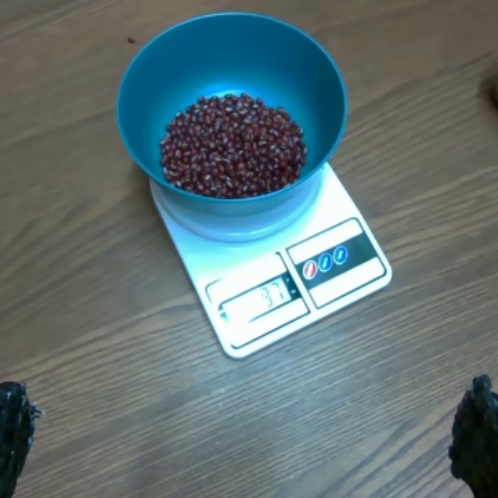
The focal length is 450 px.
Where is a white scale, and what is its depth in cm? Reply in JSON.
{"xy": [287, 263], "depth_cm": 36.6}
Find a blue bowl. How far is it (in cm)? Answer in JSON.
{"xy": [231, 53], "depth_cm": 37.7}
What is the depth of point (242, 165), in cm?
36.7
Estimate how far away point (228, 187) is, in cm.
35.9
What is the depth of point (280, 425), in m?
0.340
